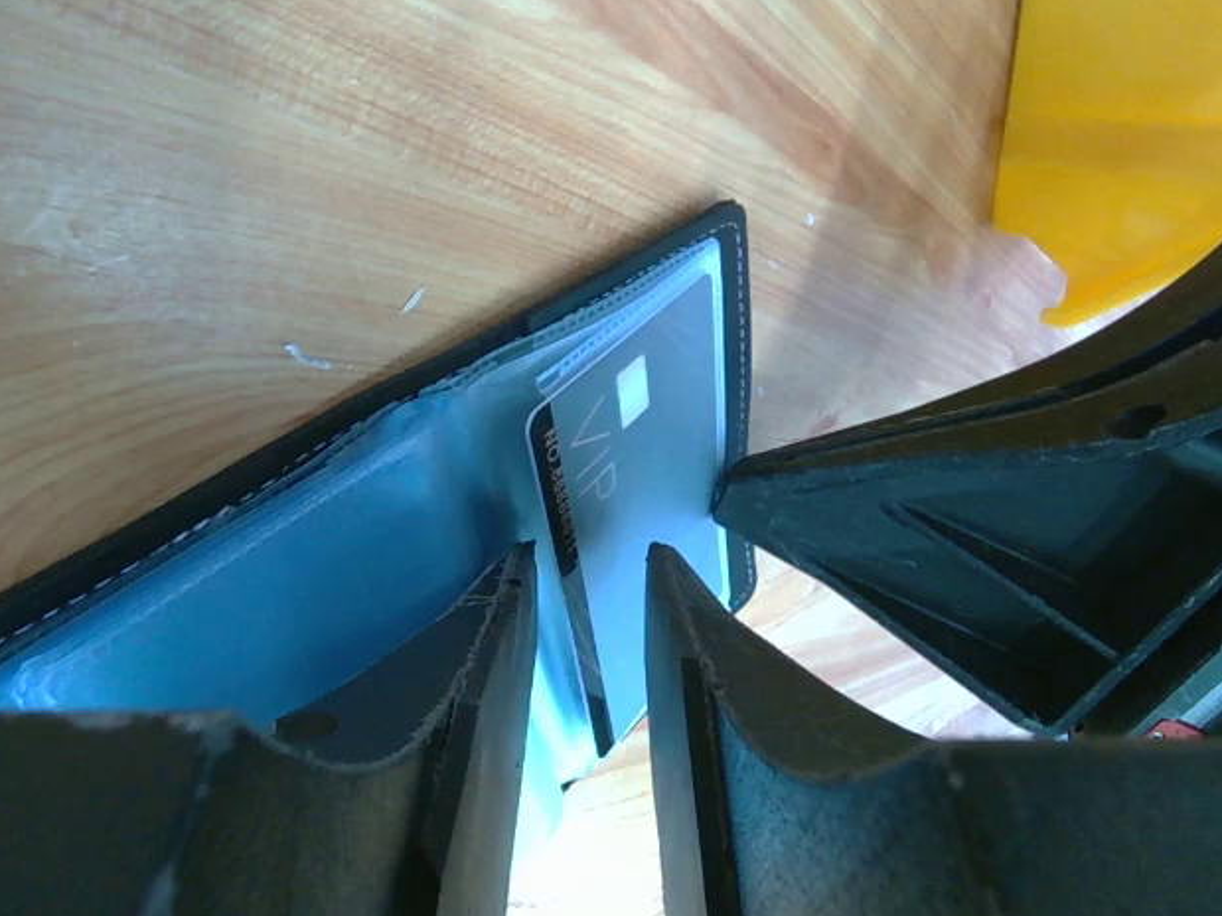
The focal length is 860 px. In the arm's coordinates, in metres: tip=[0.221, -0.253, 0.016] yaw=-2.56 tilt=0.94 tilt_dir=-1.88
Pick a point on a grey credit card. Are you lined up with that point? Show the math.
Grey credit card: pixel (628, 429)
Where the gripper would land if lowered vertically: (571, 551)
Gap right in the picture ≈ 0.015 m
Gap up in the picture ≈ 0.019 m
Picture right, in the arm's axes = (cos(yaw), sin(yaw)) = (cos(-2.56), sin(-2.56)) = (-0.836, -0.549)
Picture up, in the arm's axes = (-sin(yaw), cos(yaw)) = (0.549, -0.836)
Move = gap right × picture right + gap up × picture up = 0.015 × (-0.836, -0.549) + 0.019 × (0.549, -0.836) = (-0.002, -0.024) m
New position = tip + move = (0.221, -0.253) + (-0.002, -0.024) = (0.219, -0.277) m
Distance to move = √((-0.002)² + (-0.024)²) = 0.024 m
Lined up (within 0.02 m)? 0.024 ≥ 0.02, so no
